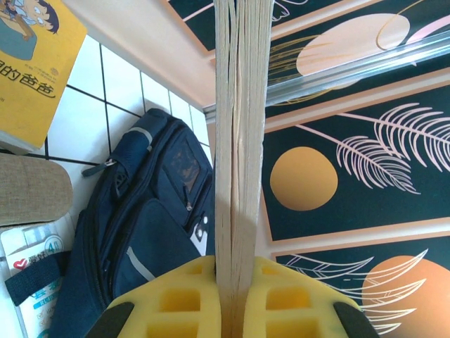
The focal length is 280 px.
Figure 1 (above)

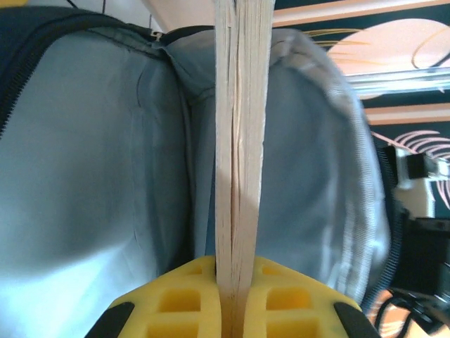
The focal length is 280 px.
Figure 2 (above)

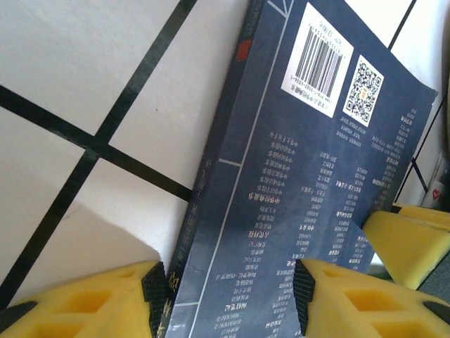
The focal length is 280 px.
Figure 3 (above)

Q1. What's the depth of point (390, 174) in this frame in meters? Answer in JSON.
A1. {"value_m": 0.157}

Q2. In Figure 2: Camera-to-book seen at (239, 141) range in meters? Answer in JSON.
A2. {"value_m": 0.069}

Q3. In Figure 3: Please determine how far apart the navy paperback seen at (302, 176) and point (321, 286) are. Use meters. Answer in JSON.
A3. {"value_m": 0.049}

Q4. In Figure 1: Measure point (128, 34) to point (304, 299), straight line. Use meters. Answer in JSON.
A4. {"value_m": 0.519}

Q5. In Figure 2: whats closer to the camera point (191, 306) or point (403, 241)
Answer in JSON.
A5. {"value": "point (191, 306)"}

